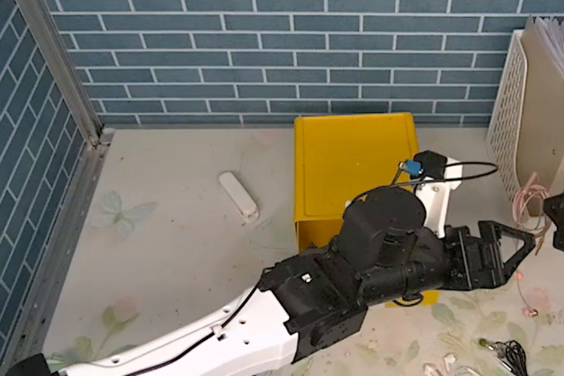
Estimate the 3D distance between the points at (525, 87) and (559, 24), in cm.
12.2
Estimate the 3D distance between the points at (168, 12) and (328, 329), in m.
0.757
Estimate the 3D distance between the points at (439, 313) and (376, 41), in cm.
50.1
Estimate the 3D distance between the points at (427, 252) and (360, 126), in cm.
36.5
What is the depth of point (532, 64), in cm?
96.4
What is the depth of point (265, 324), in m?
0.503
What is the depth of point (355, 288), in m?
0.544
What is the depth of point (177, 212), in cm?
109.4
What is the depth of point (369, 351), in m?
0.931
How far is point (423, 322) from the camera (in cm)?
96.7
